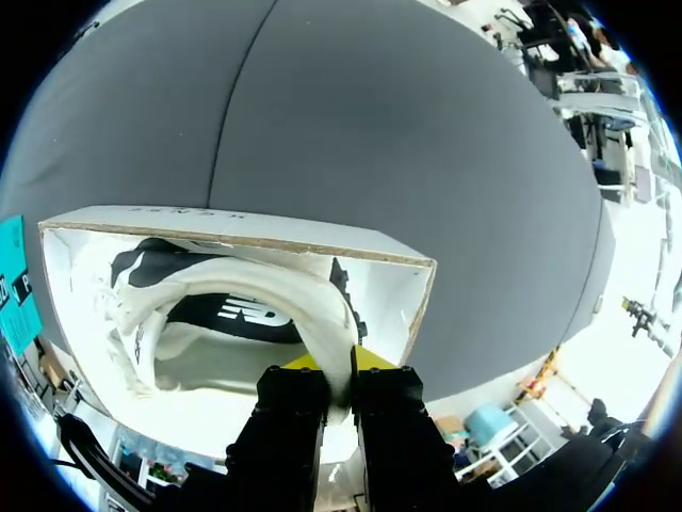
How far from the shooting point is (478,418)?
6.527 feet

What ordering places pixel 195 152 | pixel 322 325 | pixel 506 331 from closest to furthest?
pixel 322 325, pixel 195 152, pixel 506 331

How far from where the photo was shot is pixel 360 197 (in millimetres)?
218

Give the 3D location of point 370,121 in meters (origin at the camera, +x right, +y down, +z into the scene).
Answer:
(0.029, -0.143, 0.196)

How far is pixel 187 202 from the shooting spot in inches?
7.06

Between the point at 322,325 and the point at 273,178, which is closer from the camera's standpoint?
the point at 322,325

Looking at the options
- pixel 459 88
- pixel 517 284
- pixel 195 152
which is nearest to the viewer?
pixel 195 152

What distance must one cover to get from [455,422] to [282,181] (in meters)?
2.811

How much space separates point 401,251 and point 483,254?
205 mm

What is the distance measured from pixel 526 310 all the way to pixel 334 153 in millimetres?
500

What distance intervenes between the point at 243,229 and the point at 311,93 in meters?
0.158

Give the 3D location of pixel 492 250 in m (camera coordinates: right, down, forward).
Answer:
(0.226, -0.017, 0.282)

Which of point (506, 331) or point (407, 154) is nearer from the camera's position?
point (407, 154)

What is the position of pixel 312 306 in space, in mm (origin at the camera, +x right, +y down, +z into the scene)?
(-13, 21, 102)

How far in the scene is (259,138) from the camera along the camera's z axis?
0.587 ft

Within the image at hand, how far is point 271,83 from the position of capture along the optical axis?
16.2 centimetres

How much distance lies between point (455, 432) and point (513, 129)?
2.652 metres

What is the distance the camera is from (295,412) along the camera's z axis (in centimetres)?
6.6

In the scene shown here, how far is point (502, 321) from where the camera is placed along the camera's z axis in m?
0.345

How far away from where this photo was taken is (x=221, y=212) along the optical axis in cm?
17.4

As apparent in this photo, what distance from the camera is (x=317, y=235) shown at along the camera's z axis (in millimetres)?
143

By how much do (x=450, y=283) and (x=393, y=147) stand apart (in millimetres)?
187

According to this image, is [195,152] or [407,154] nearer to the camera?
[195,152]
